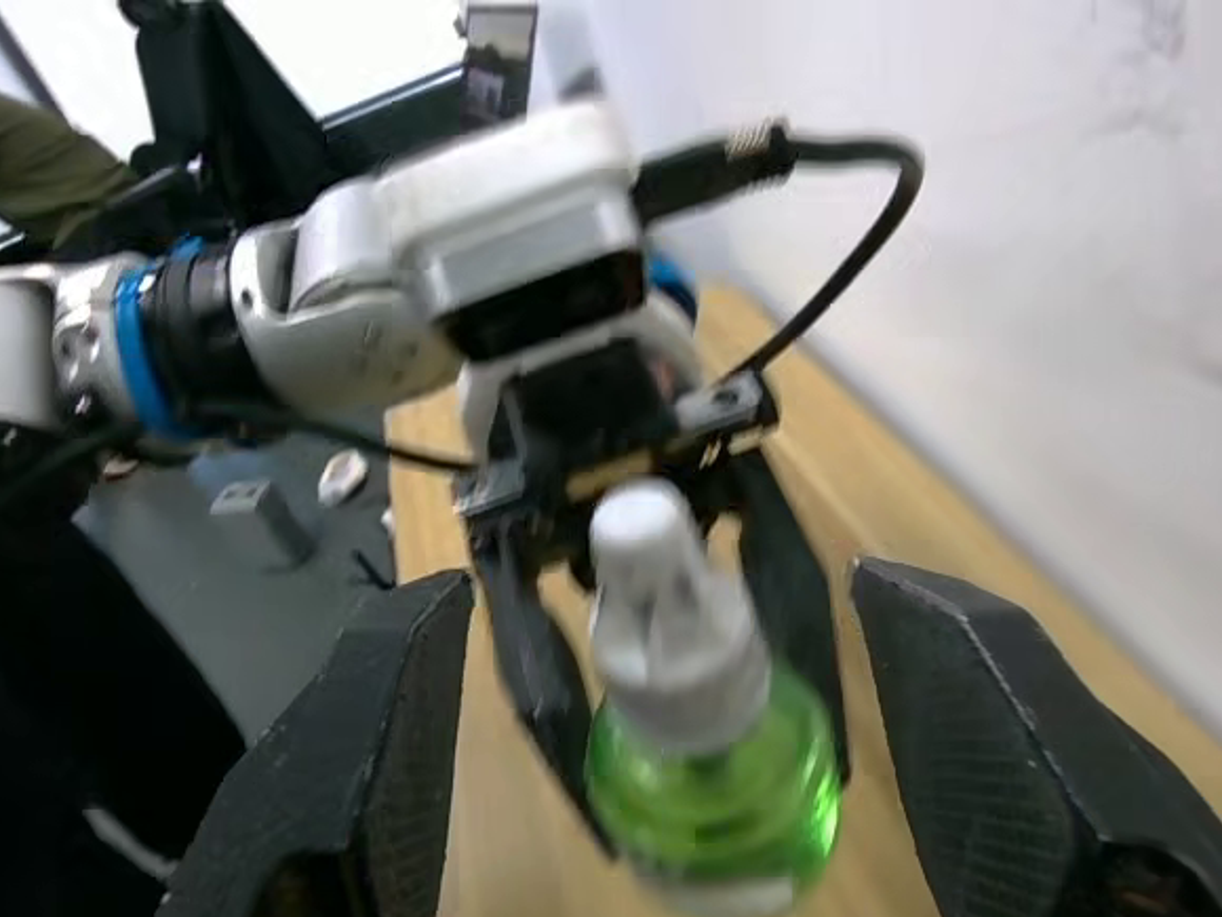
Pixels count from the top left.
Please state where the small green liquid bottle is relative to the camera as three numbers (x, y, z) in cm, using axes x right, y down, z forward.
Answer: (1.8, 4.3, 13.0)
